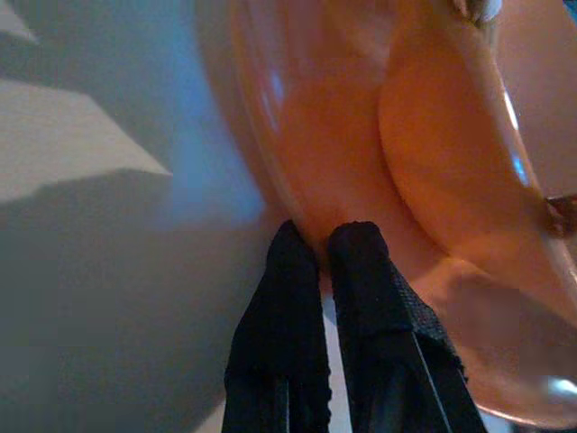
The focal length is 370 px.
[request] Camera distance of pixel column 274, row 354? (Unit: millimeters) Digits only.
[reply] 61
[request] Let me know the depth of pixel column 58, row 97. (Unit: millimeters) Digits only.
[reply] 75
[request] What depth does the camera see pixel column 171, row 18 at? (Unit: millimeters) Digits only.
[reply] 97
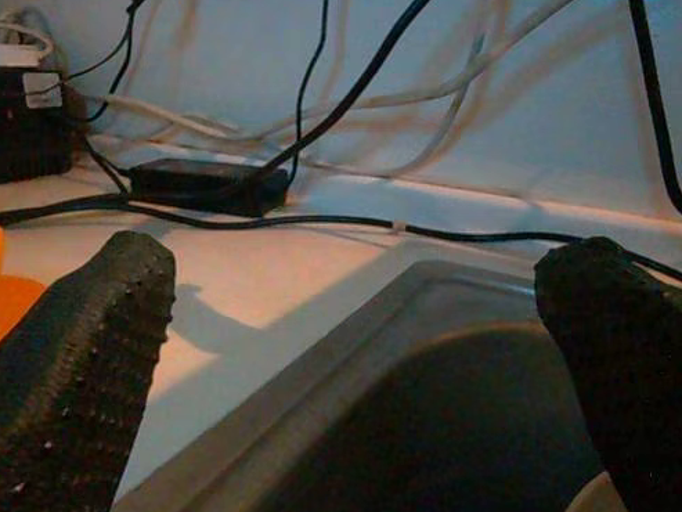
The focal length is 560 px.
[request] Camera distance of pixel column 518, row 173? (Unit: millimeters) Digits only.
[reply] 393
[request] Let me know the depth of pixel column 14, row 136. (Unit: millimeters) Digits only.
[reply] 511
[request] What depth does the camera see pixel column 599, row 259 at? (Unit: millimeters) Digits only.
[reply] 89
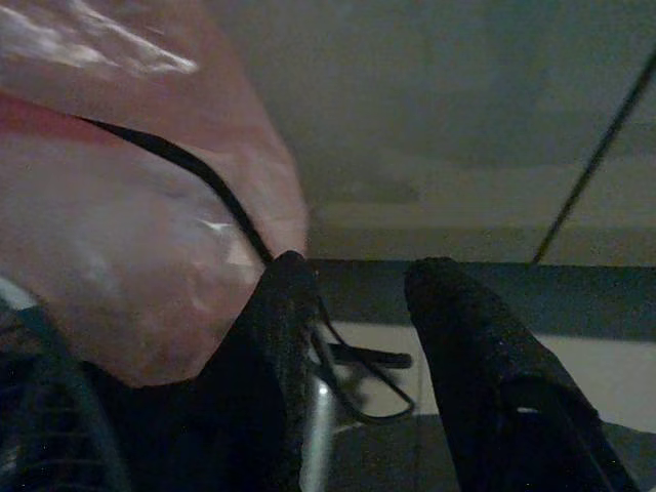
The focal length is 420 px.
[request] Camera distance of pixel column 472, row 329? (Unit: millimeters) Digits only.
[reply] 69
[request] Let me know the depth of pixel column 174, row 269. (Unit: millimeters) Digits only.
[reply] 163
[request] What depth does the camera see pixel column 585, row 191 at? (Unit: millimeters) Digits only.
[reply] 366
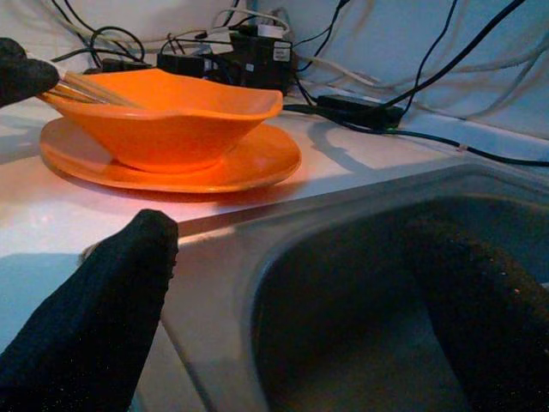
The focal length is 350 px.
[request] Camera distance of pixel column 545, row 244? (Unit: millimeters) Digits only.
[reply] 316
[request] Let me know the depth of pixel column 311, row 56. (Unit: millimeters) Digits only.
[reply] 668
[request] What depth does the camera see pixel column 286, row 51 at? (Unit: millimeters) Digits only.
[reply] 664
